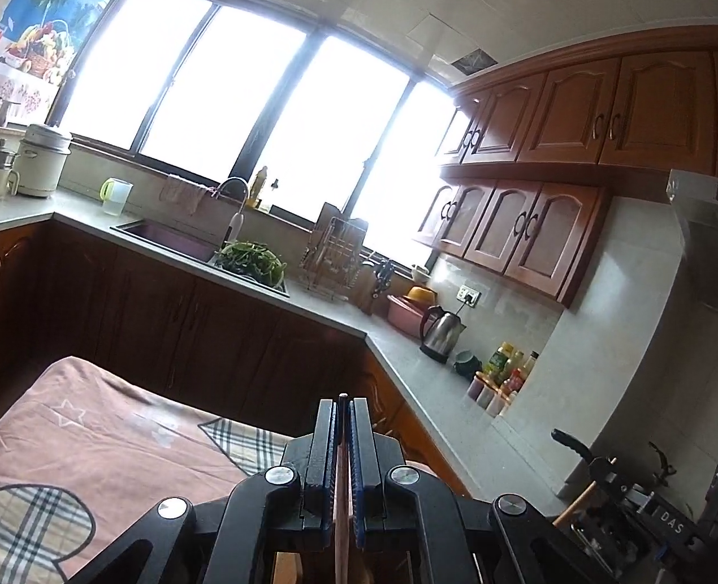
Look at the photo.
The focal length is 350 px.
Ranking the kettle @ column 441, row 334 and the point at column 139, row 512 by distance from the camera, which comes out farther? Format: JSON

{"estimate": "kettle @ column 441, row 334"}

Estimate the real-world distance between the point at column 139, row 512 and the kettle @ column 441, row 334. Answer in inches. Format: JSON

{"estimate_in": 57.4}

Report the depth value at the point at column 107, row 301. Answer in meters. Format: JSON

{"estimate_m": 1.131}

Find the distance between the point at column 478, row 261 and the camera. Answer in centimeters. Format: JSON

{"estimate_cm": 142.7}

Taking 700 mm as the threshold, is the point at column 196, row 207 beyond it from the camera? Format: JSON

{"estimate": true}

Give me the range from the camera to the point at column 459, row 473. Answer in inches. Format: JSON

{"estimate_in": 27.9}

